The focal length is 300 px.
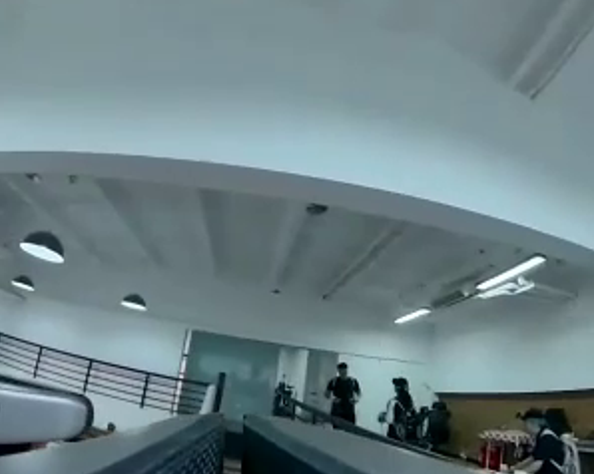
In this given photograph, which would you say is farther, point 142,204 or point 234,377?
point 234,377

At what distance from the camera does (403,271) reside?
18.255 ft

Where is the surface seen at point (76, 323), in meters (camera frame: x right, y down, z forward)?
(-5.222, 2.018, 5.761)

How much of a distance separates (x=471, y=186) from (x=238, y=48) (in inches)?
61.35

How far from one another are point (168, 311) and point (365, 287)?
179.26 inches

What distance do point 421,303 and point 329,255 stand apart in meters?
2.728

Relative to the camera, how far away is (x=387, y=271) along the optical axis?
222.47 inches

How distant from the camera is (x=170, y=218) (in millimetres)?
4751

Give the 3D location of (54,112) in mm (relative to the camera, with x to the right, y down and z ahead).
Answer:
(-1326, -762, 1322)

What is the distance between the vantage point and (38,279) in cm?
580.5

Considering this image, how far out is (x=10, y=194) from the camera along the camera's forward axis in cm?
386.1

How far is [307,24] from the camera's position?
1966mm

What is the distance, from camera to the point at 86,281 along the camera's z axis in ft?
20.233

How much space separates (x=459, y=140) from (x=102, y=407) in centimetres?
763.6

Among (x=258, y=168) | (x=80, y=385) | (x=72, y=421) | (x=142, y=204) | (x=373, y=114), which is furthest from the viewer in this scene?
(x=80, y=385)

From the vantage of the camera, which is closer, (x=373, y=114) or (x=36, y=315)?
(x=373, y=114)

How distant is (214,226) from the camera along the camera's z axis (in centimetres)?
489.5

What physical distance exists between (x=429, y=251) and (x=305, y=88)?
12.634 feet

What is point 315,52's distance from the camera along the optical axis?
6.007 feet

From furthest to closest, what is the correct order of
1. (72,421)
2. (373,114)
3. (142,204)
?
(142,204) > (373,114) > (72,421)

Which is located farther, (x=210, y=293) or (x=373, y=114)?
(x=210, y=293)

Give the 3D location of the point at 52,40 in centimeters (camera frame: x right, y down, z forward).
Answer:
(-171.3, -155.5, 160.1)

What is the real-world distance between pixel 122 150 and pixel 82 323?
21.940ft
